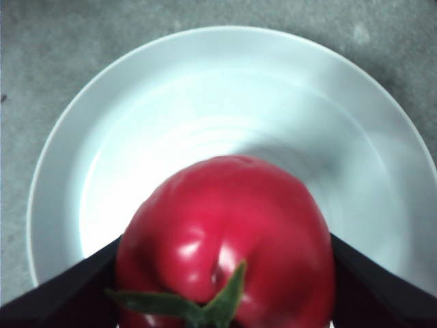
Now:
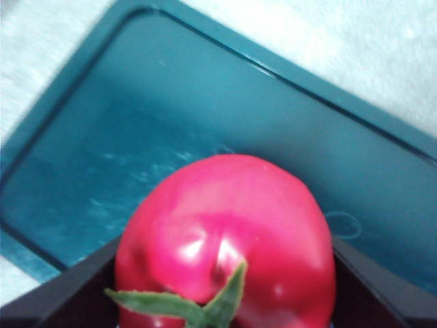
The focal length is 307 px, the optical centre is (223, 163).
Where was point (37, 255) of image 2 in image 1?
out of view
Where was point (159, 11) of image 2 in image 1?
out of view
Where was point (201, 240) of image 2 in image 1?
moved
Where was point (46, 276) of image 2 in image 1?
out of view
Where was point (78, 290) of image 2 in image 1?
on the gripper
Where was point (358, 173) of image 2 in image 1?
out of view
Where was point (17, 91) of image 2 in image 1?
out of view
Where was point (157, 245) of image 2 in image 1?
moved
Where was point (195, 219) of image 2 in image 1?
moved
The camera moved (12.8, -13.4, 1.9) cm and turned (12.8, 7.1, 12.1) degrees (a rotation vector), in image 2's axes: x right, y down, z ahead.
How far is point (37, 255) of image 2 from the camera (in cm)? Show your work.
Match in image 1: out of view, so can't triangulate
Depth by eye ≈ 15.2 cm
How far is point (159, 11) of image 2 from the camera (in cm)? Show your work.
Match in image 1: out of view, so can't triangulate
Depth by eye ≈ 18.0 cm
